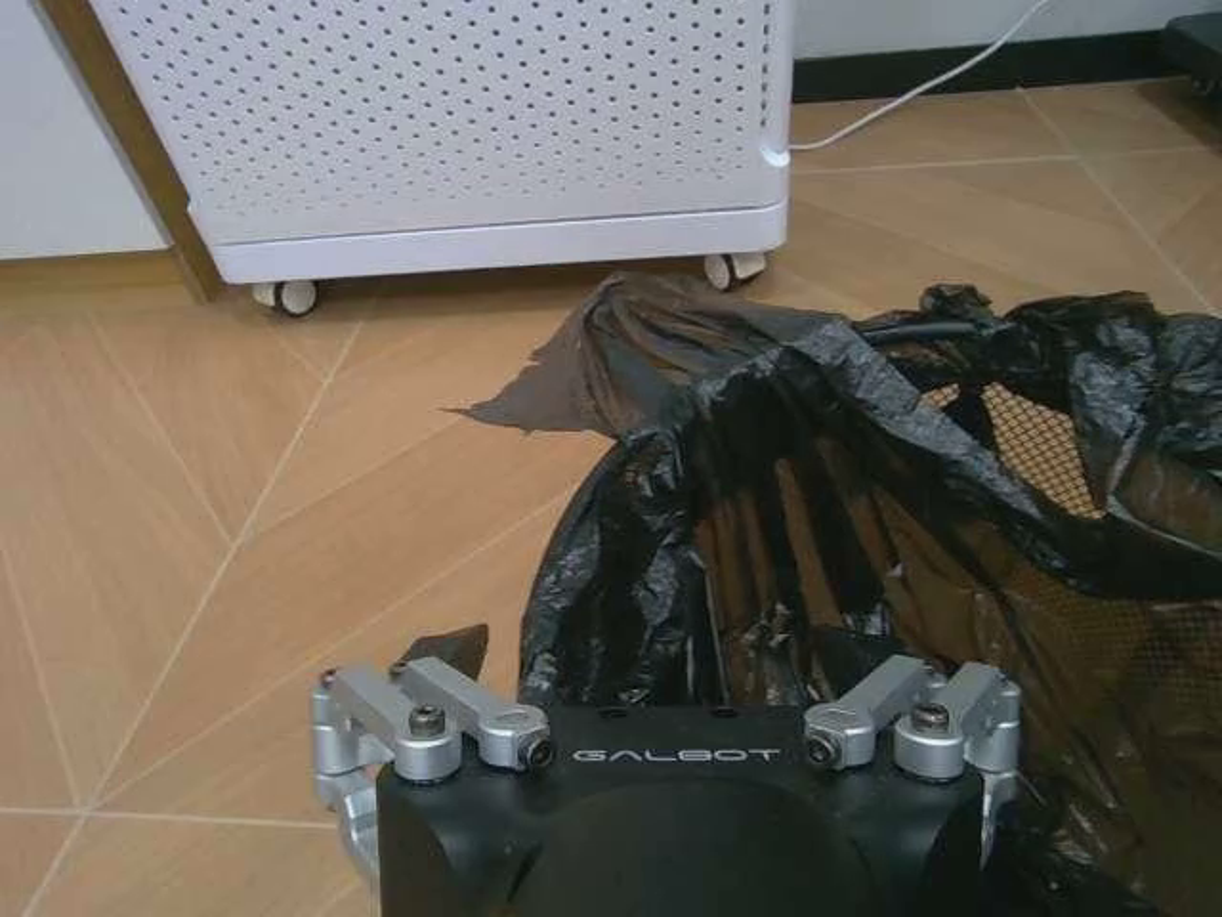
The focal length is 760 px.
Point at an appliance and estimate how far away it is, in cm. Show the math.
Location: (459, 113)
Edges: (163, 143), (787, 143)
Size in pixels = 787 - 163 = 624 px
True size ≈ 55.3 cm
Distance from the camera = focal length * true size / size in pixels = 760 * 55.3 / 624 = 67.4 cm
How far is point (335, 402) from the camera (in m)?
0.67
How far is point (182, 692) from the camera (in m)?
0.48
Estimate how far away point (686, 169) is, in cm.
64.6
